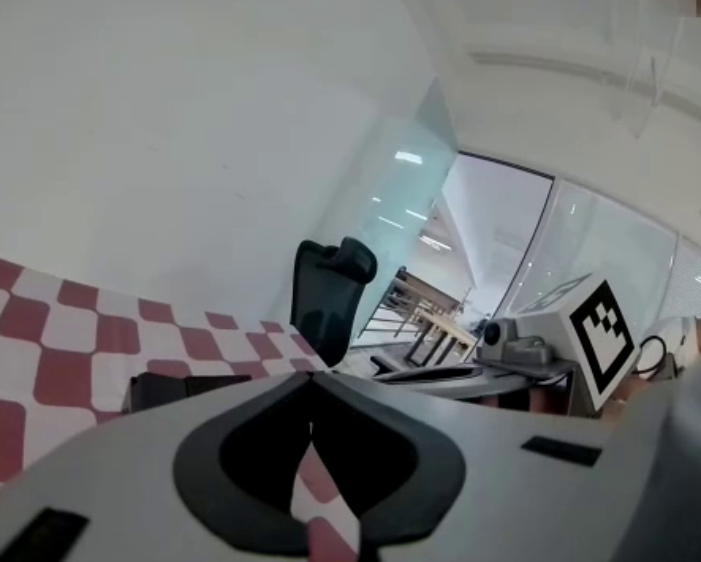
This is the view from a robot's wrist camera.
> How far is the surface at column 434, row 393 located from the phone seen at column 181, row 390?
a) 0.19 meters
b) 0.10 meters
a) 0.19 meters
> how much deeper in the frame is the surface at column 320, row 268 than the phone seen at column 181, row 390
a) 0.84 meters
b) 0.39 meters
a) 0.84 meters
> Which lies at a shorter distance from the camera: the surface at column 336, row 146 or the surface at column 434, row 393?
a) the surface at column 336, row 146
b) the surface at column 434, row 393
b) the surface at column 434, row 393
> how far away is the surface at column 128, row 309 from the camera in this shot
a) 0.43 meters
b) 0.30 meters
b) 0.30 meters
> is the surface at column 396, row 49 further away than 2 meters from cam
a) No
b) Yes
a) No
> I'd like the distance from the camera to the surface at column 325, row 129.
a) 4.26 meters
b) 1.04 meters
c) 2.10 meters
b) 1.04 meters
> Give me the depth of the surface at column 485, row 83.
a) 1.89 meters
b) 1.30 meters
a) 1.89 meters
